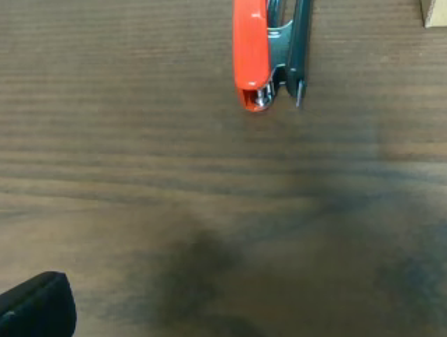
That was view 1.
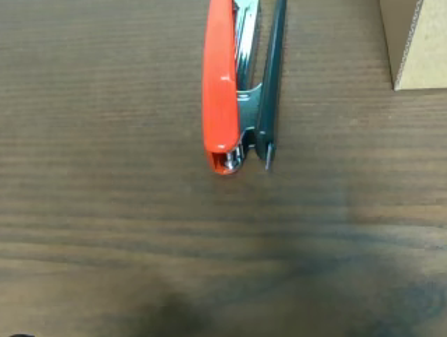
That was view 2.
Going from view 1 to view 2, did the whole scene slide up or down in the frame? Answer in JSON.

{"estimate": "down"}

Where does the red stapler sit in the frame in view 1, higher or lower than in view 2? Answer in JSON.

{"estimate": "higher"}

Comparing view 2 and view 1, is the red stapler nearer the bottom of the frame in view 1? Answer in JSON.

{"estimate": "no"}

